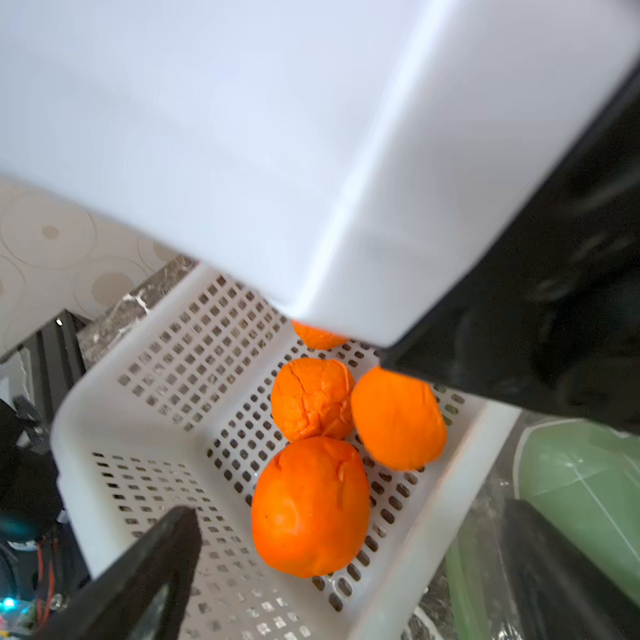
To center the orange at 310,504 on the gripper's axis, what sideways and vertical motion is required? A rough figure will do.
Shift 0.02 m left and 0.09 m down.
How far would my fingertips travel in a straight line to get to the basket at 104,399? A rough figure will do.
0.25 m from the fingertips.
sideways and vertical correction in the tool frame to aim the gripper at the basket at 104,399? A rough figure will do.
Move 0.18 m left and 0.08 m down.
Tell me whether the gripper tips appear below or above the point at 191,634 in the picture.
In the picture, the gripper tips are above the point at 191,634.
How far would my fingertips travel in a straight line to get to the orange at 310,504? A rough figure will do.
0.12 m from the fingertips.
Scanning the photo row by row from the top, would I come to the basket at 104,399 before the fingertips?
Yes.
